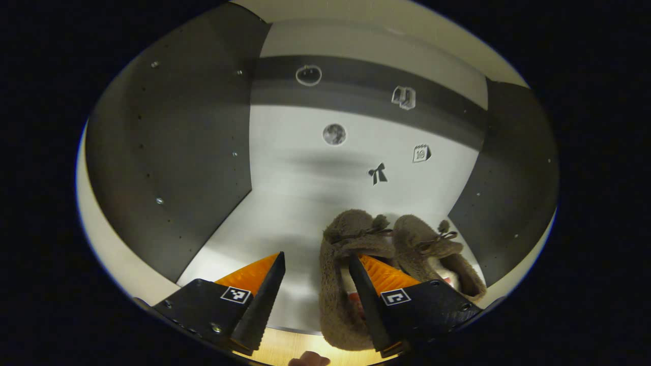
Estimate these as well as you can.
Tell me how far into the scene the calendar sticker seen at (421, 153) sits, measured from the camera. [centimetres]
25.0 centimetres

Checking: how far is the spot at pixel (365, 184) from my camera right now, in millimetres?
300 millimetres

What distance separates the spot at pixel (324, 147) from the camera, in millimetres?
267 millimetres

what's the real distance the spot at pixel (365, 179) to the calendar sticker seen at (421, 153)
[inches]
4.7 inches

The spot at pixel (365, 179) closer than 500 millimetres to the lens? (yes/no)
yes

